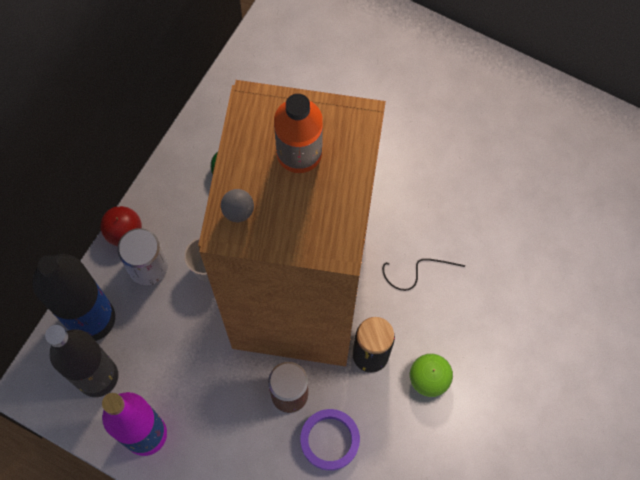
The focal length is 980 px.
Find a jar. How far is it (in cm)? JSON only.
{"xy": [373, 344], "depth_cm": 161.0}
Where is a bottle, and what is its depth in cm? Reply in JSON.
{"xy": [133, 423], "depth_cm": 150.0}
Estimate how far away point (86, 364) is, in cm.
155.2
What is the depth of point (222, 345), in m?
1.764
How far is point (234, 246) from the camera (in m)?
1.260
